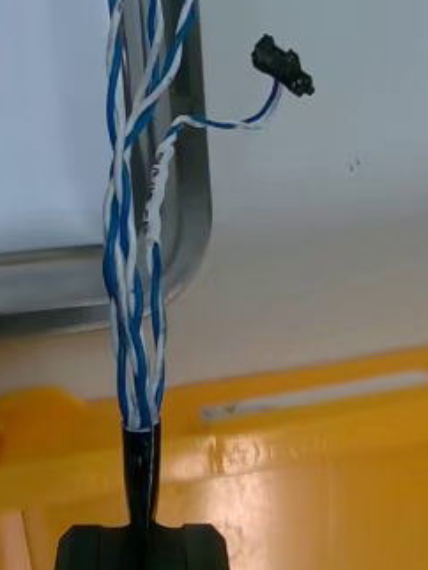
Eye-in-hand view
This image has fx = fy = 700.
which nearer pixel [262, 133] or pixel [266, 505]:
Pixel [262, 133].
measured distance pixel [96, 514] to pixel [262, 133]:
17.4 centimeters.
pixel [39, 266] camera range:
25.9 centimeters.
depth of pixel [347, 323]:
30.6 centimeters.
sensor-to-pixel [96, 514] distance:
30.5 centimeters.
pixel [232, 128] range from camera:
26.5 centimeters.
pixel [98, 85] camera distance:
24.7 centimeters.
